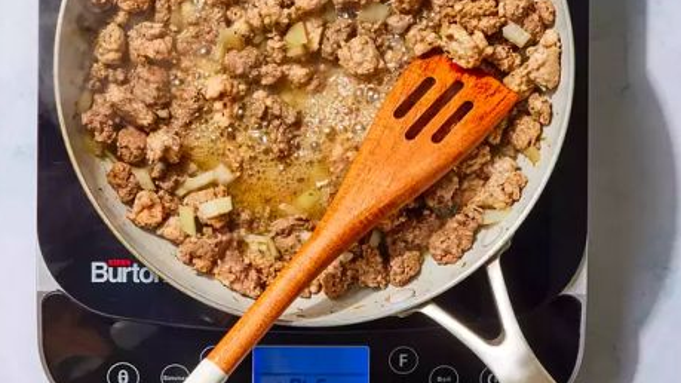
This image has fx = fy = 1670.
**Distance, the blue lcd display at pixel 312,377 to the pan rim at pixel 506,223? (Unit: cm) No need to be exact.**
15 cm

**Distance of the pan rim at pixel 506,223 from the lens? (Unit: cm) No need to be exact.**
92 cm

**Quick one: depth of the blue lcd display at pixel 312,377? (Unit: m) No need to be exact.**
0.96 m

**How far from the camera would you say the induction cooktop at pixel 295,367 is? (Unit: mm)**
959 mm

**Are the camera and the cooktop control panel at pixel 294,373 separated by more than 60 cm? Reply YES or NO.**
YES

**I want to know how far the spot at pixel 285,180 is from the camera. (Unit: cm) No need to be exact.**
94 cm

